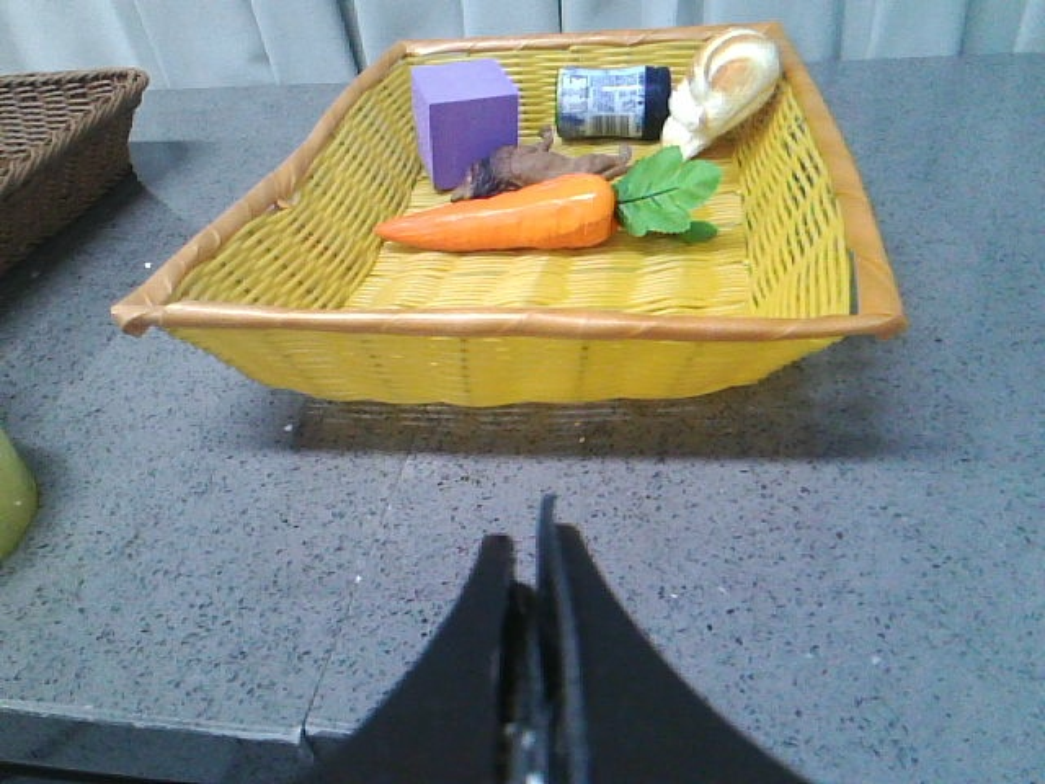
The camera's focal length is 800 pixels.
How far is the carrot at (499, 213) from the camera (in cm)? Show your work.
True size: about 13.0 cm
Edge pixels: (395, 217), (614, 209)
Apparent size = sqrt((614 - 395)^2 + (217 - 209)^2) = 219 px
Depth = focal length * true size / apparent size = 800 * 13.0 / 219 = 47.5 cm
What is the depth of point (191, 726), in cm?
26.1
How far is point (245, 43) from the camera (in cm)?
76.6
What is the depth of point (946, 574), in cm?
27.9
